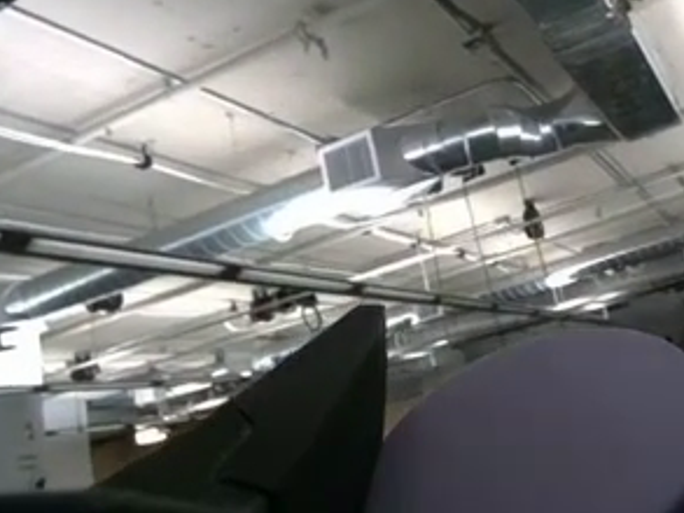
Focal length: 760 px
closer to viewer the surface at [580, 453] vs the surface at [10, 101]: the surface at [580, 453]
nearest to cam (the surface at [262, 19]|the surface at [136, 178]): the surface at [262, 19]
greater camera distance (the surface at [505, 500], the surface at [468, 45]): the surface at [468, 45]
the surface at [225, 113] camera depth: 3.70 m
